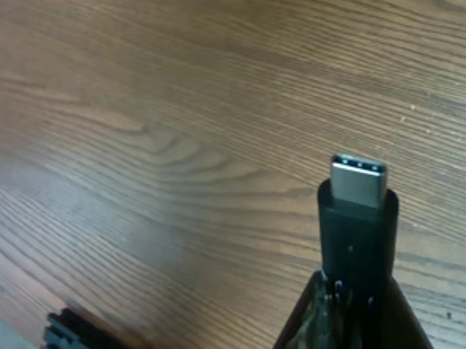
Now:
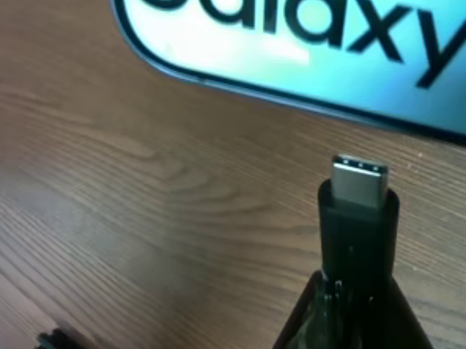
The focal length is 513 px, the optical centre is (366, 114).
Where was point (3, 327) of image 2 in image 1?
[14, 310]
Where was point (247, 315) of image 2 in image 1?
[249, 282]
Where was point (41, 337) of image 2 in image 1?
[51, 317]
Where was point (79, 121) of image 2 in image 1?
[65, 100]
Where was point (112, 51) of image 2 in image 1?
[91, 24]
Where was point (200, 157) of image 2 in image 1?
[189, 127]
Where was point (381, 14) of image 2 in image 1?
moved
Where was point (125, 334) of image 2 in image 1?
[131, 309]
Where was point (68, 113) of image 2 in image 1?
[54, 92]
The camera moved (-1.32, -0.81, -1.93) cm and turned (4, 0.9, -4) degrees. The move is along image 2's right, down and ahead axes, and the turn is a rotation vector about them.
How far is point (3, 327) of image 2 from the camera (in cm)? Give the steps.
In image 1: (14, 310)
Lens distortion: too large to triangulate
Estimated depth ≈ 54.2 cm
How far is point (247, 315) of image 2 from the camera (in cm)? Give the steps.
In image 1: (249, 282)
Lens distortion: small
With the camera's turn undone = (249, 282) rotated by (-4, -0.9, 4) degrees = (224, 314)
Disparity in x = 224 − 247 = -23 px
Pixels from centre = 224 − 366 = -142 px
Depth = (focal length × move right − pixels from centre × move ahead) / disparity = (513 × (-1.32) − (-142) × (-1.93)) / (-23) = (-677.16 − 274.06) / (-23) = -951.22 / (-23) = 41.4 cm
